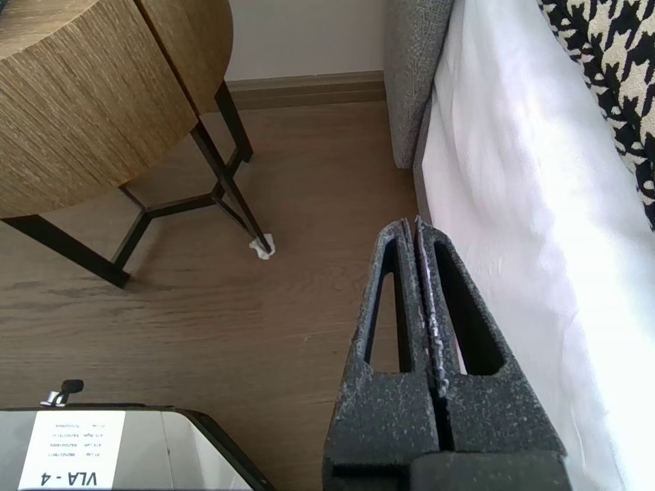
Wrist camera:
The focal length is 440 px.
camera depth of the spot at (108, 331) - 83.0cm
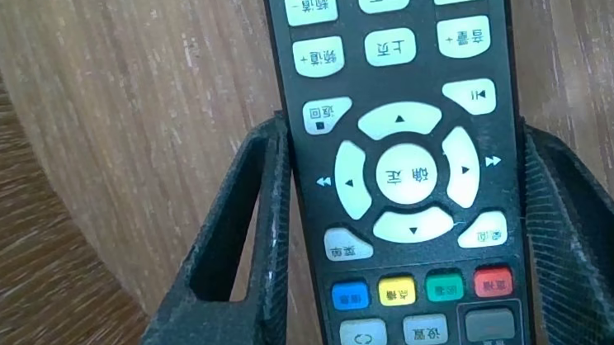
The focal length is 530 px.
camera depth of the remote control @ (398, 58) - 10.8cm
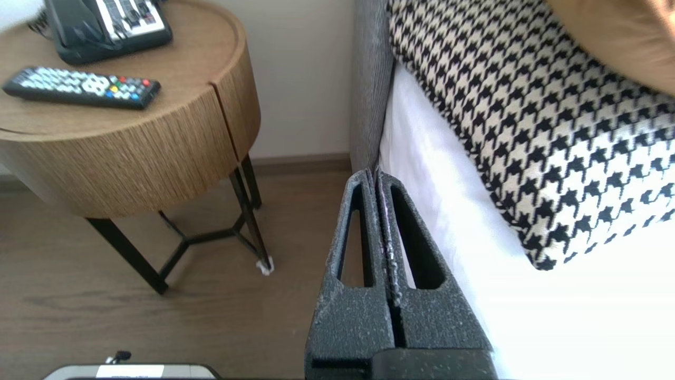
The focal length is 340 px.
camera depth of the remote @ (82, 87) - 42.8cm
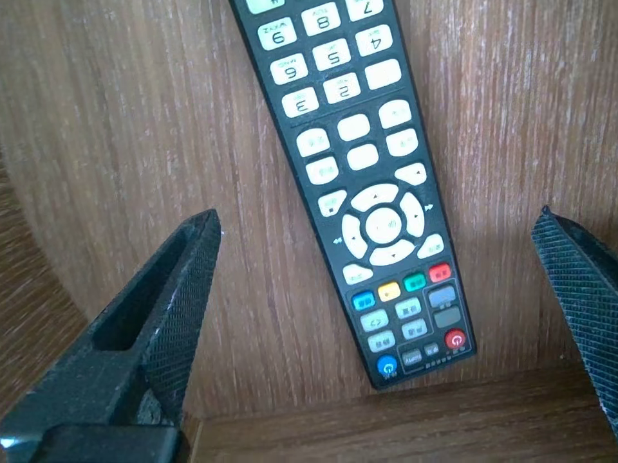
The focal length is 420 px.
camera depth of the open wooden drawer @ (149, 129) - 15.6cm
